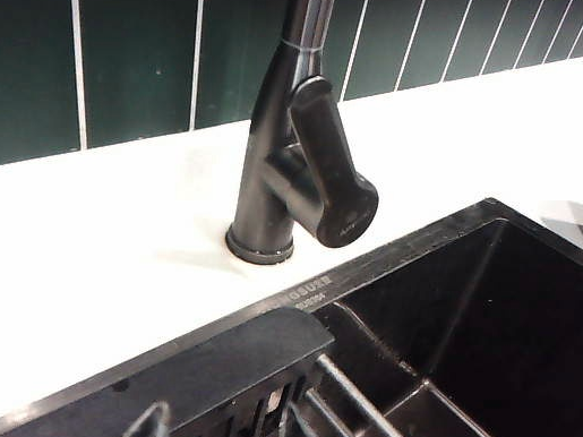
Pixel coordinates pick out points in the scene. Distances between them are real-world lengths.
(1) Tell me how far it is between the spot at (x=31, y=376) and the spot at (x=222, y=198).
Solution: about 185 millimeters
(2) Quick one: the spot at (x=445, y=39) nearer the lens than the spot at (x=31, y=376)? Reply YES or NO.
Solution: NO
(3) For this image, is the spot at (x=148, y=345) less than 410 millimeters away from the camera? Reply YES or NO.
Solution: YES
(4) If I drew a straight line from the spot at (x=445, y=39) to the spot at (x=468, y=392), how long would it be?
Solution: about 347 millimeters
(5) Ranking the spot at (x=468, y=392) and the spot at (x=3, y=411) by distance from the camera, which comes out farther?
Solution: the spot at (x=468, y=392)
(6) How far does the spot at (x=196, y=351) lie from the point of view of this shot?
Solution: about 269 millimeters
